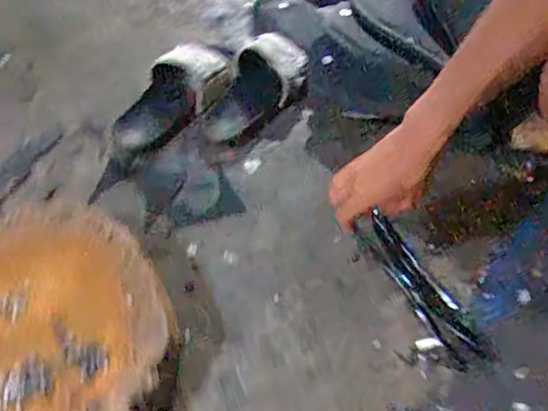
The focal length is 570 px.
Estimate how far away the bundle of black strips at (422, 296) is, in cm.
77.6
